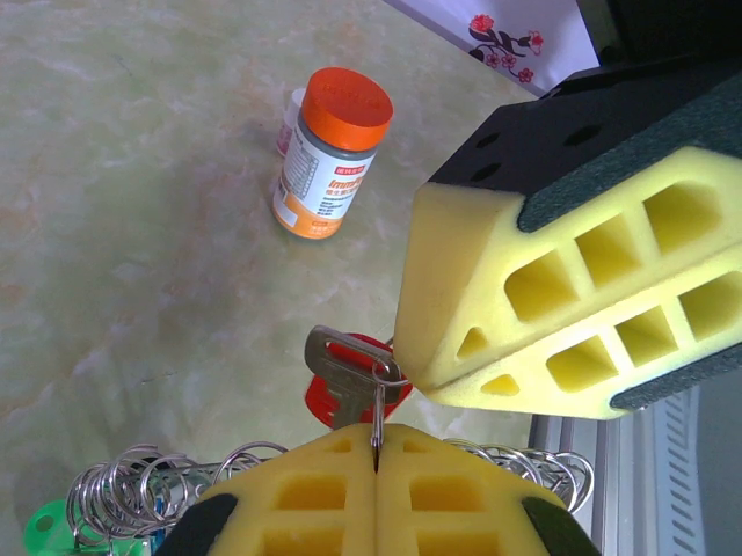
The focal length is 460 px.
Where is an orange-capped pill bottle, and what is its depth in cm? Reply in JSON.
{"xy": [346, 112], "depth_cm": 25.1}
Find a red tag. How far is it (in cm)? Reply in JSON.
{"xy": [322, 405], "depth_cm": 11.8}
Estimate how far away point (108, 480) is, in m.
0.18
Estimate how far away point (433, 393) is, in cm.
8.3
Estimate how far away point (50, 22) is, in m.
0.36
